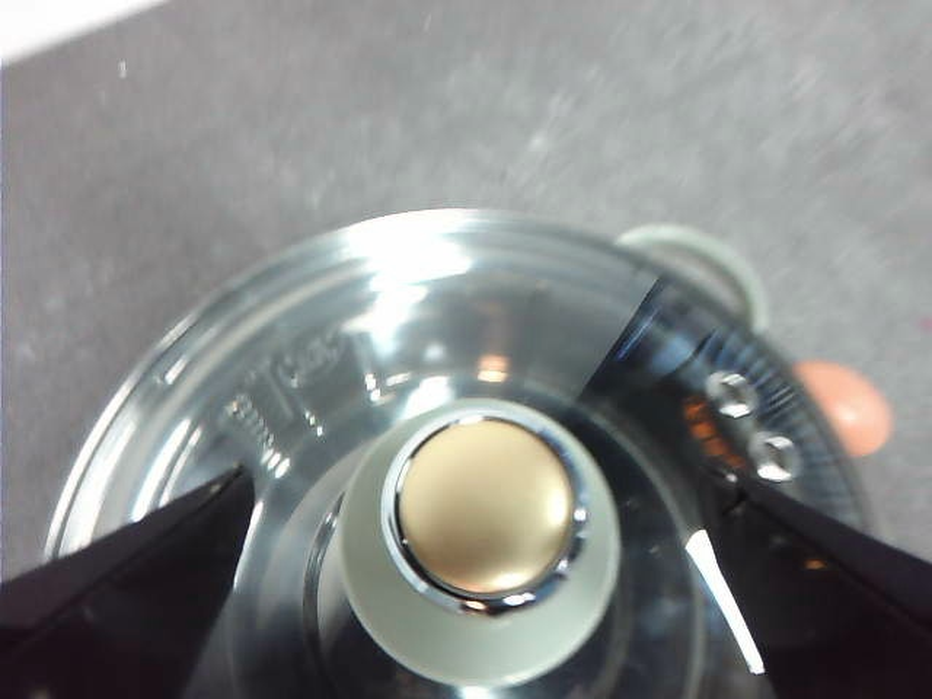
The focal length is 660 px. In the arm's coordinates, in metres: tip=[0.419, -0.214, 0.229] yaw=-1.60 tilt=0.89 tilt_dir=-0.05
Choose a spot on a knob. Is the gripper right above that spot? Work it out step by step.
Knob: at (487, 546)
Spot straight below the gripper: (475, 509)
Error right in the picture ≈ 0.003 m
Error up in the picture ≈ -0.008 m
Picture right, in the arm's axes = (cos(yaw), sin(yaw)) = (cos(-1.60), sin(-1.60)) = (-0.029, -1.000)
Picture up, in the arm's axes = (-sin(yaw), cos(yaw)) = (1.000, -0.029)
Move = error right × picture right + error up × picture up = 0.003 × (-0.029, -1.000) + (-0.008) × (1.000, -0.029) = (-0.008, -0.003) m
Goal = tip + move = (0.419, -0.214) + (-0.008, -0.003) = (0.411, -0.217) m
Distance to move = √((-0.008)² + (-0.003)²) = 0.009 m
Lined up (within 0.02 m)? 0.009 < 0.02, so yes
